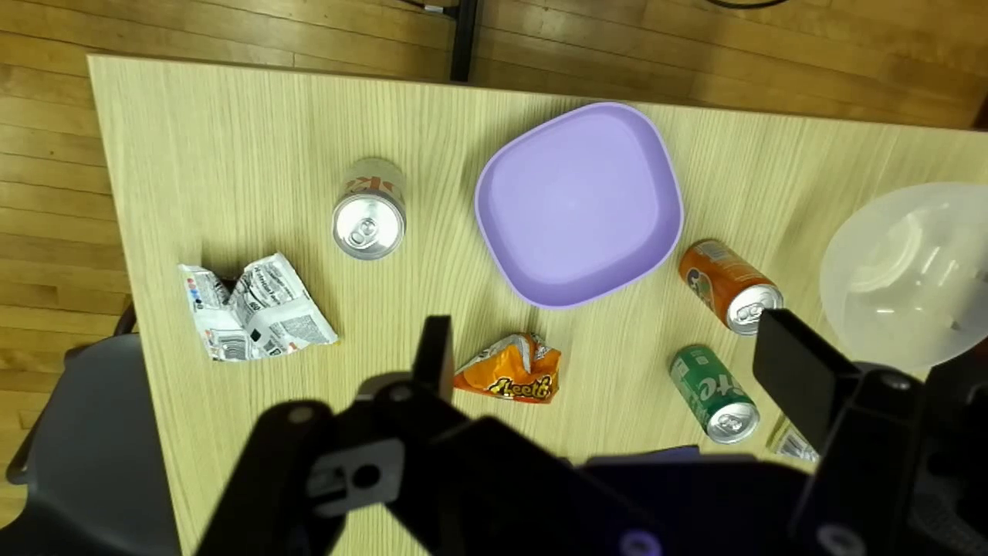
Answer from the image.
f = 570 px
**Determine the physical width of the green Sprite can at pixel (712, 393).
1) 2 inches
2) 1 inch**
1

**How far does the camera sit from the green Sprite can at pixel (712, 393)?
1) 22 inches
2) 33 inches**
1

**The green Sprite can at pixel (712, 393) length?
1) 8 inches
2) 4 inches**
2

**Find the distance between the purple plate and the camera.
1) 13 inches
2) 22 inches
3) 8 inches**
2

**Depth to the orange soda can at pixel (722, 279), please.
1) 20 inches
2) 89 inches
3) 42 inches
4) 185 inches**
1

